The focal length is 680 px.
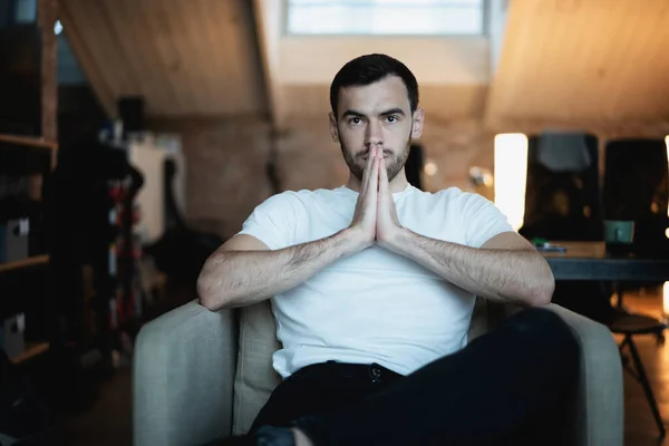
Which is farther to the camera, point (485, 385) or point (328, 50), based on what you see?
point (328, 50)

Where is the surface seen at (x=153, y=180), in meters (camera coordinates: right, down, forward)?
(-1.70, -0.40, 6.44)

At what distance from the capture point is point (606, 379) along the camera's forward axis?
1.18m

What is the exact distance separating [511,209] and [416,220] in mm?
1731

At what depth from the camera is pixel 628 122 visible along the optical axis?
23.9 ft

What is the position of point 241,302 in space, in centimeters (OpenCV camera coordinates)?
(-20, 17, 150)

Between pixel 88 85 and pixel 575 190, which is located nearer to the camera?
pixel 575 190

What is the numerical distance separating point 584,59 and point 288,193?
5.72 meters

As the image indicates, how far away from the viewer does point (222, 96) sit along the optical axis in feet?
24.6

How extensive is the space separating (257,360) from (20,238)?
188cm

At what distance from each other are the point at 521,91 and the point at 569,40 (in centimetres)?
81

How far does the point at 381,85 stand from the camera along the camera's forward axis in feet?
5.63

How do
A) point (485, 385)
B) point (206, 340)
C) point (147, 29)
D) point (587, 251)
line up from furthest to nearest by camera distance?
point (147, 29) > point (587, 251) > point (206, 340) > point (485, 385)

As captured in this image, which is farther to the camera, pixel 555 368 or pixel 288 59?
pixel 288 59

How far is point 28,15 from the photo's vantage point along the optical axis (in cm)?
332

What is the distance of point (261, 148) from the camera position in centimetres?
775

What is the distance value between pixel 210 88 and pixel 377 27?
6.26ft

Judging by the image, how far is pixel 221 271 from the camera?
1468 millimetres

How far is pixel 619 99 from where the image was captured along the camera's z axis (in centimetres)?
707

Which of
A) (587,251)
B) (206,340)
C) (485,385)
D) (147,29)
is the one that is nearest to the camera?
(485,385)

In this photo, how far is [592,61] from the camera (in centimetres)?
666

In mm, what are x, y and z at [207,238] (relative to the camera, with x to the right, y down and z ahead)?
(-851, 101, 4605)

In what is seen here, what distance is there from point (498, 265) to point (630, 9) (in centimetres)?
540
